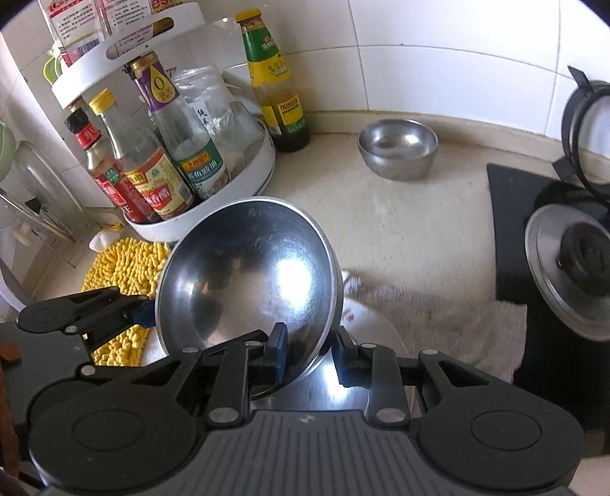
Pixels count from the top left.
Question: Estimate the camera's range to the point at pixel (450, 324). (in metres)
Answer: approximately 0.247 m

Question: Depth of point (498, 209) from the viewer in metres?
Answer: approximately 0.305 m

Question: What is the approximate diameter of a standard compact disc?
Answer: A standard compact disc is approximately 12 centimetres in diameter.

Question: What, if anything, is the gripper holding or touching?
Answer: A large metal bowl

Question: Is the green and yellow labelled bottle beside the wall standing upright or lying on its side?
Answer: The bottle is standing upright.

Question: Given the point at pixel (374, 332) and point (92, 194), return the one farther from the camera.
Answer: point (92, 194)

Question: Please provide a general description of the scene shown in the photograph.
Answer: The photograph shows a kitchen counter against a white tiled wall, with a black robotic gripper in the foreground beside a large shiny metal bowl. A white tiered rack of bottles stands at the upper left, with a yellow textured cloth below it. A small metal bowl rests near the wall, and a lid lies on a black surface at the right.

